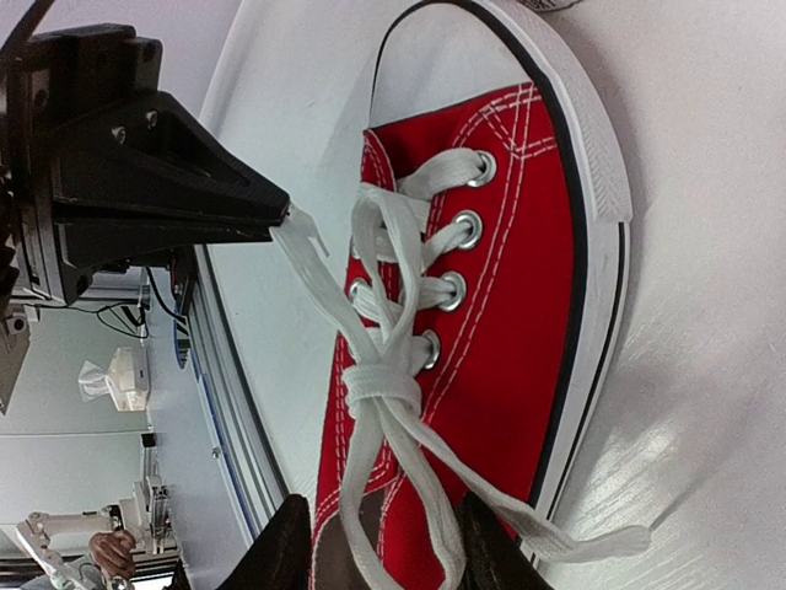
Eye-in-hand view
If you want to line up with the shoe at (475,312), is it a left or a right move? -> Right.
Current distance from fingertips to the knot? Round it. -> 3 centimetres.
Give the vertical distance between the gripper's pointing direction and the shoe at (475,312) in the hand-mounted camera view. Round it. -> Up: 4 centimetres.
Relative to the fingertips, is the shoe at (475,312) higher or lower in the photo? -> Higher.
